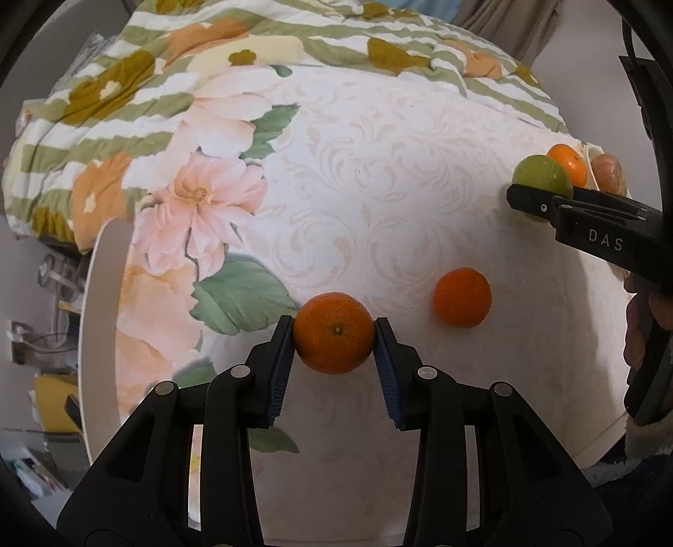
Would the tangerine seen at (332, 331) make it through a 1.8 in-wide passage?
yep

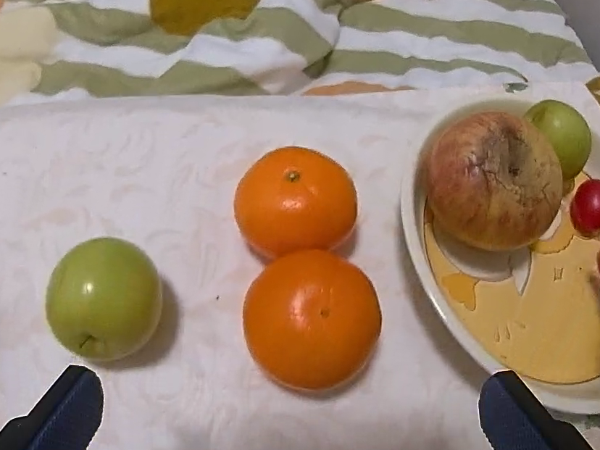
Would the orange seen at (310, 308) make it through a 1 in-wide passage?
nope

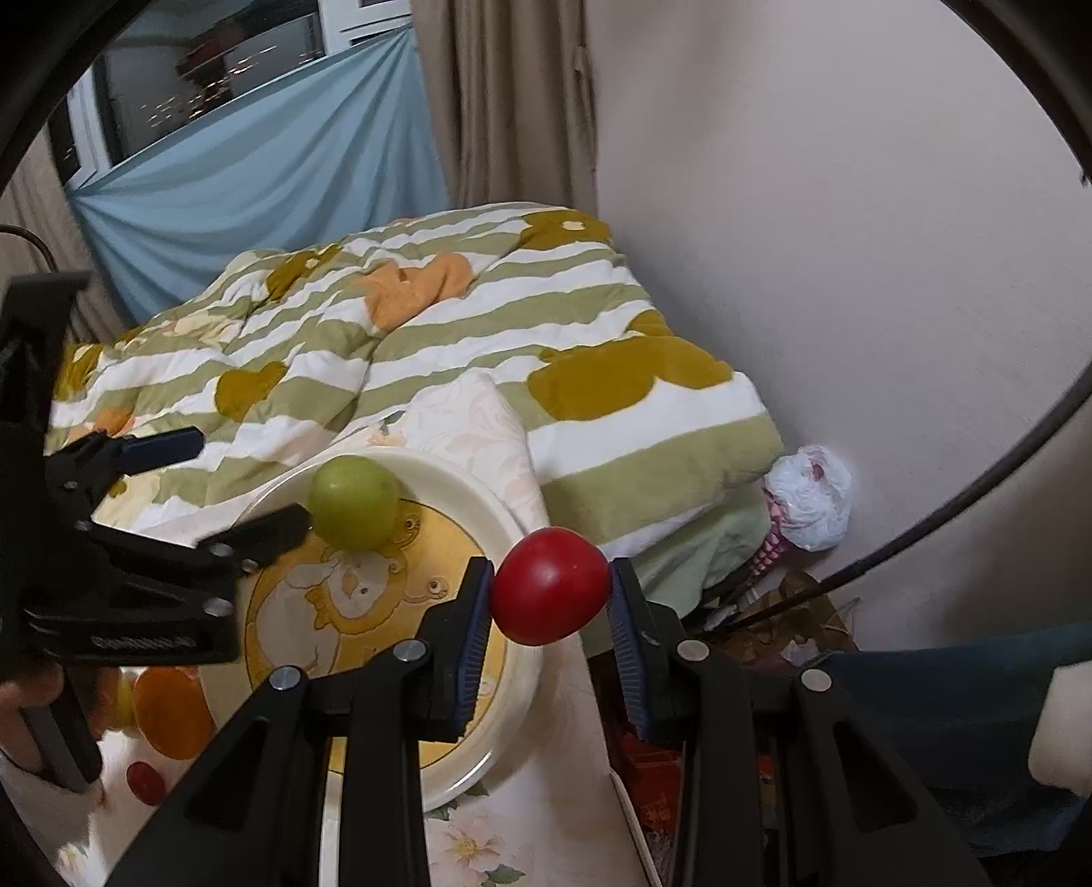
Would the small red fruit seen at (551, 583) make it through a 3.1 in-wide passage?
yep

